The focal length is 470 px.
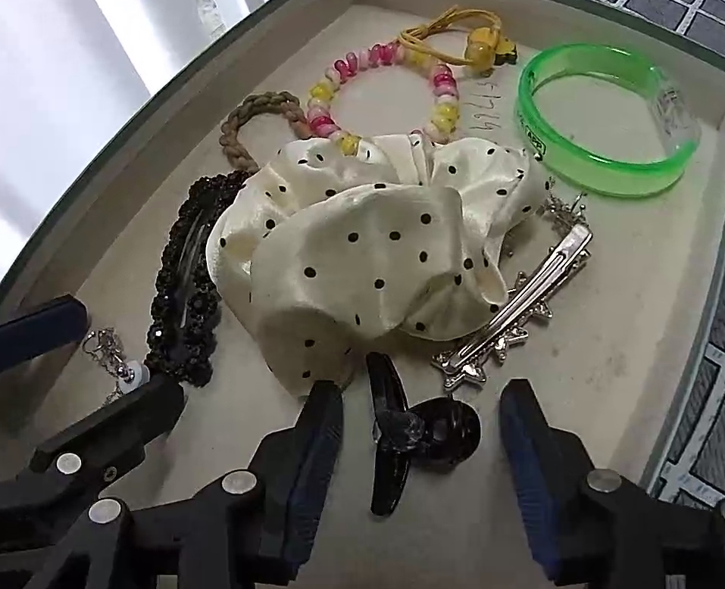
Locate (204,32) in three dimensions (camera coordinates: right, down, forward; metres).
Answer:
(-0.226, -0.350, 0.537)

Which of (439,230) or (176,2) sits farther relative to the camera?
(176,2)

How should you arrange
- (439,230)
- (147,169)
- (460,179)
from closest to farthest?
1. (439,230)
2. (460,179)
3. (147,169)

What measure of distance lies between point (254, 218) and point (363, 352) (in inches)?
1.85

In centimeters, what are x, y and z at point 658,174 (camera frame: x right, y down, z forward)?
(10.3, -4.2, 13.6)

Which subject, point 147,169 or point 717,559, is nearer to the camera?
point 717,559

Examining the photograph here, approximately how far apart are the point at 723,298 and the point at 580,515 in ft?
0.366

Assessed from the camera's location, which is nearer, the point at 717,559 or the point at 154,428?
the point at 717,559

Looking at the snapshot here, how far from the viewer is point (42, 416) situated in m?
0.156

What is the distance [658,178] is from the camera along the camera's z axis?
0.137 m

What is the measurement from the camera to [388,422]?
114mm

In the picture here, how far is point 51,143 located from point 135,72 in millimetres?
135

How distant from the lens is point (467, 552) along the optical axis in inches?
4.42

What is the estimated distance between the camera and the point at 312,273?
0.344 ft

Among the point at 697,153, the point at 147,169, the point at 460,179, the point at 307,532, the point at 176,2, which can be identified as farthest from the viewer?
the point at 176,2

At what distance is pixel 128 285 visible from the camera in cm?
17.3

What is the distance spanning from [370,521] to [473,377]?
51mm

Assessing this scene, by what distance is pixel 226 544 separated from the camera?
2.56 inches

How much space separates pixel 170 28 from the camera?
1.619ft

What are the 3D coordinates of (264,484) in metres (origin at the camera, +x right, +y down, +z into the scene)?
(-0.019, 0.036, 0.082)

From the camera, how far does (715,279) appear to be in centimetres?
9.8

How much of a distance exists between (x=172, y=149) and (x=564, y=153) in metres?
0.163
